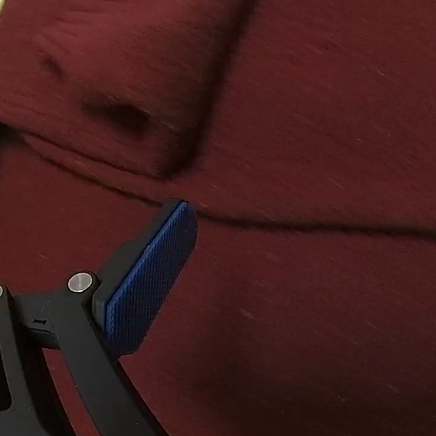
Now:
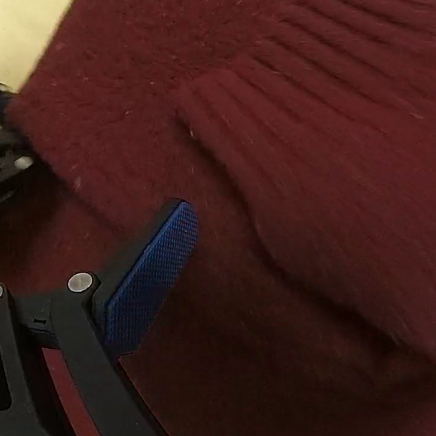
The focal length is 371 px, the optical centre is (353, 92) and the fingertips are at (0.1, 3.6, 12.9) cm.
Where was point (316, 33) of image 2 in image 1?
out of view
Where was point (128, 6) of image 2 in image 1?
[13, 19]
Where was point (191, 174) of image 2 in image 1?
[48, 77]
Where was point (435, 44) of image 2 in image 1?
out of view
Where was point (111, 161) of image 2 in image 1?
[14, 98]
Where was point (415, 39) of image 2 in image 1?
out of view
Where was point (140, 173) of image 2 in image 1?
[27, 96]
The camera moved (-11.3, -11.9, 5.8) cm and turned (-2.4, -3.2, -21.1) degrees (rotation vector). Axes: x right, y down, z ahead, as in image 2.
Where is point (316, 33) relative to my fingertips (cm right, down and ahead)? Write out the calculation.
In image 1: out of view, so can't triangulate
Estimated depth ≈ 15.9 cm
Right of the camera = (x - centre x) * depth / focal length = (316 - 353) * 15.9 / 371 = -1.6 cm
Down from the camera = (y - centre y) * depth / focal length = (33 - 92) * 15.9 / 371 = -2.5 cm
From the fingertips = (right, down, depth) - fingertips = (-1.6, -2.5, 15.9) - (0.1, 3.6, 12.9) = (-1.7, -6.1, 3.0) cm
Between the fingers? no
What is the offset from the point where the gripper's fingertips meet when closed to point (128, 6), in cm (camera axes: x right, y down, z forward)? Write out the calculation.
In image 1: (13, 19)
Lens distortion: too large to triangulate
Estimated depth ≈ 16.0 cm
Right of the camera ≈ -11.5 cm
Down from the camera ≈ -4.4 cm
From the fingertips = (right, down, depth) - fingertips = (-11.5, -4.4, 16.0) - (0.1, 3.6, 12.9) = (-11.6, -8.0, 3.1) cm
Between the fingers? no
